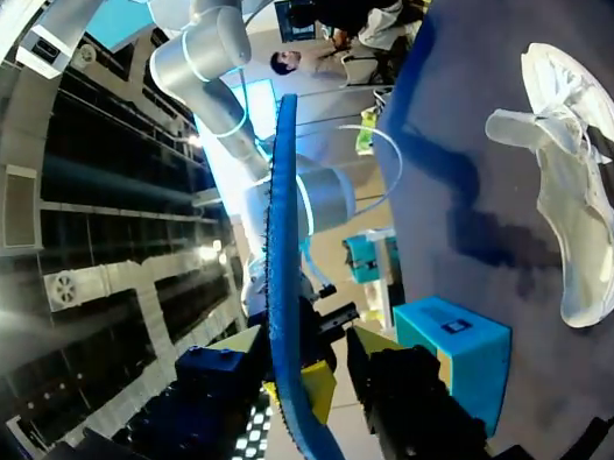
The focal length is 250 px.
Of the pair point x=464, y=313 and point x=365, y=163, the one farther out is point x=365, y=163.
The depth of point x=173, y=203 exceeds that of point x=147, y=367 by one hundred seventy-one centimetres.
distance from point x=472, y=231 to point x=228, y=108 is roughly fifty-five centimetres
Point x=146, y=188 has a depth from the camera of four hundred twelve centimetres.
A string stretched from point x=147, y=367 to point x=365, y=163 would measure four hundred sixty-two centimetres.
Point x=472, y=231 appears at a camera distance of forty-three centimetres.
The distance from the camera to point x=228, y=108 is forty-three centimetres.
